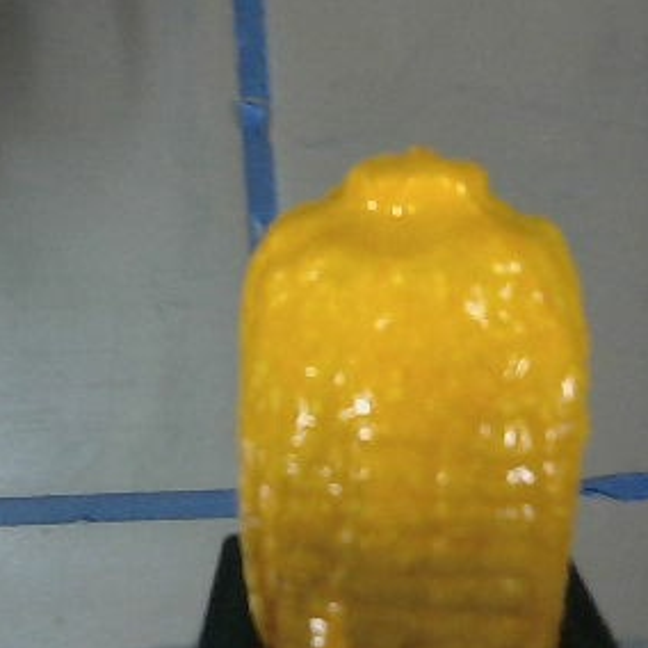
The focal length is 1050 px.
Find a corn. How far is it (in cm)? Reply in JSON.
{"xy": [414, 338], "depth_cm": 12.5}
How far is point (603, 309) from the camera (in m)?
0.343
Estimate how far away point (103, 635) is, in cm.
36.5
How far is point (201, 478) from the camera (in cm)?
35.6
